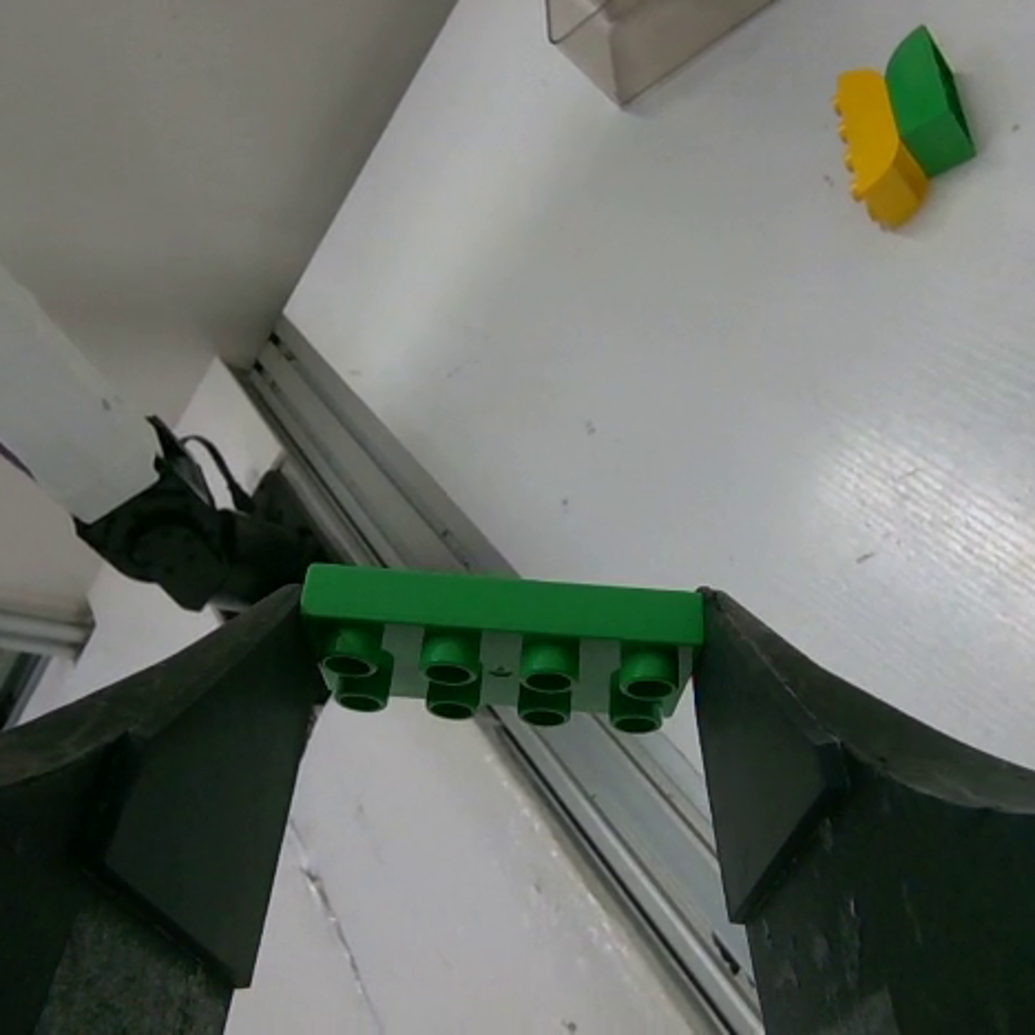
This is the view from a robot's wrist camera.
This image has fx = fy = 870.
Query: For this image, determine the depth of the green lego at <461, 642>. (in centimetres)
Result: 13.5 cm from the camera.
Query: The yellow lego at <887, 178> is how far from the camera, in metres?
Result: Maybe 0.339 m.
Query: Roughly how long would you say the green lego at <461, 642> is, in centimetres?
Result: Around 6.0 cm long.
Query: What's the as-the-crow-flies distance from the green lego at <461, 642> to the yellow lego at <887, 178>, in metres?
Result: 0.293 m or so.
